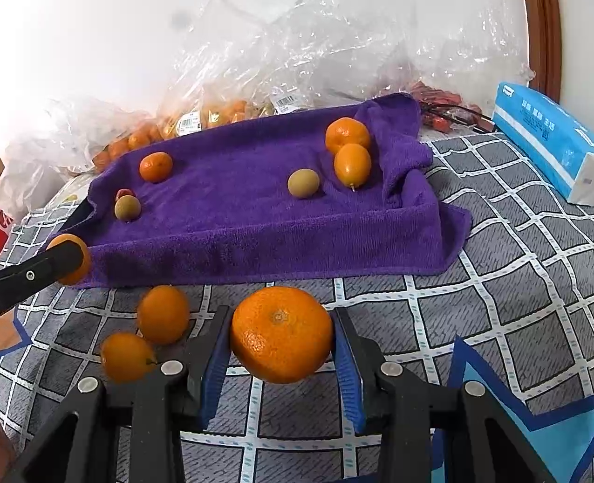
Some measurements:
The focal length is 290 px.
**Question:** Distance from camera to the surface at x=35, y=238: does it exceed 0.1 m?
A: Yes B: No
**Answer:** A: Yes

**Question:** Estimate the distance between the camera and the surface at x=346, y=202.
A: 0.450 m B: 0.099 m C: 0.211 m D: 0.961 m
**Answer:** C: 0.211 m

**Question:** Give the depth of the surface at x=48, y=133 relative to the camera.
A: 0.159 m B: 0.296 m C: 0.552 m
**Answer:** B: 0.296 m

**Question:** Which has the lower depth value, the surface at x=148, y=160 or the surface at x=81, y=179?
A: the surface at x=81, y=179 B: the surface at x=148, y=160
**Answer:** B: the surface at x=148, y=160

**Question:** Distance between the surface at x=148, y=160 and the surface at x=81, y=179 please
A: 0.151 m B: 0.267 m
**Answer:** B: 0.267 m

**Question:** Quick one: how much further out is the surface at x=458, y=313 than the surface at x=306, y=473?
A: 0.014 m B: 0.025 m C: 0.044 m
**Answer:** C: 0.044 m

